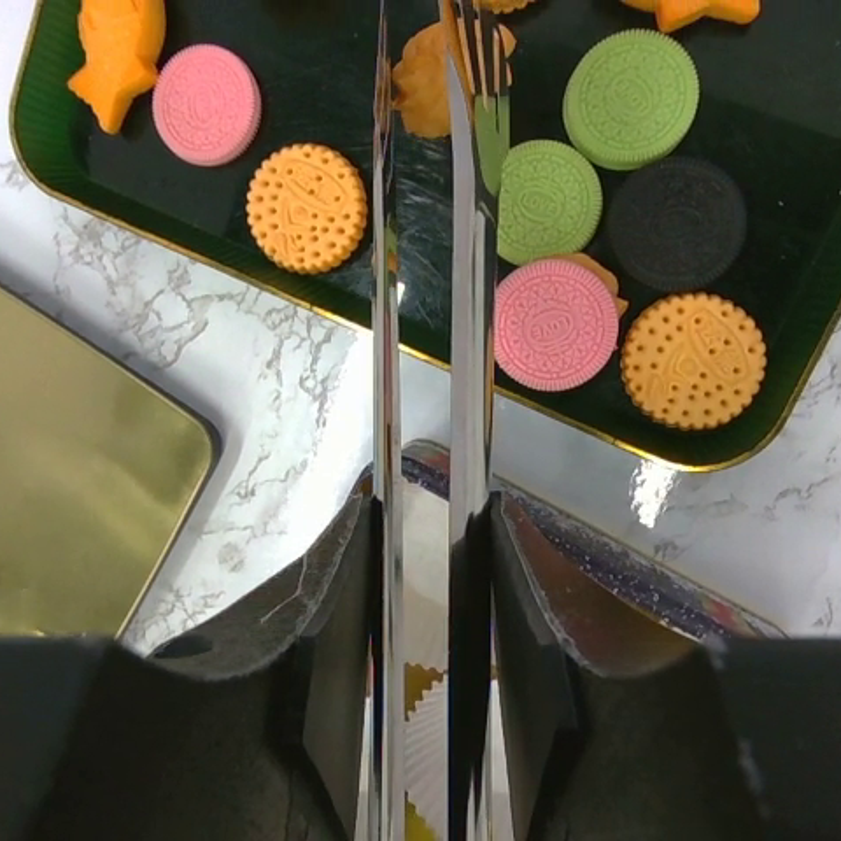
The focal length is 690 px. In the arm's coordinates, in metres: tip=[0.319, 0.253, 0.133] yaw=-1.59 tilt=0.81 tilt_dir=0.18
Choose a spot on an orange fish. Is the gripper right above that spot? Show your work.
Orange fish: pixel (121, 34)
Spot straight below the gripper: (497, 451)
Error right in the picture ≈ -0.142 m
Error up in the picture ≈ 0.162 m
Picture right, in the arm's axes = (cos(yaw), sin(yaw)) = (cos(-1.59), sin(-1.59)) = (-0.019, -1.000)
Picture up, in the arm's axes = (-sin(yaw), cos(yaw)) = (1.000, -0.019)
Move = error right × picture right + error up × picture up = -0.142 × (-0.019, -1.000) + 0.162 × (1.000, -0.019) = (0.165, 0.139) m
Goal = tip + move = (0.319, 0.253) + (0.165, 0.139) = (0.484, 0.392) m
Length of the move = √(0.165² + 0.139²) = 0.216 m
Lined up (within 0.02 m)? 0.216 ≥ 0.02, so no
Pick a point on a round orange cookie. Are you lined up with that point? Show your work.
Round orange cookie: pixel (309, 205)
Spot straight below the gripper: (497, 451)
Error right in the picture ≈ -0.069 m
Error up in the picture ≈ 0.095 m
Picture right, in the arm's axes = (cos(yaw), sin(yaw)) = (cos(-1.59), sin(-1.59)) = (-0.019, -1.000)
Picture up, in the arm's axes = (-sin(yaw), cos(yaw)) = (1.000, -0.019)
Move = error right × picture right + error up × picture up = -0.069 × (-0.019, -1.000) + 0.095 × (1.000, -0.019) = (0.096, 0.067) m
Goal = tip + move = (0.319, 0.253) + (0.096, 0.067) = (0.415, 0.320) m
Length of the move = √(0.096² + 0.067²) = 0.117 m
Lined up (within 0.02 m)? 0.117 ≥ 0.02, so no
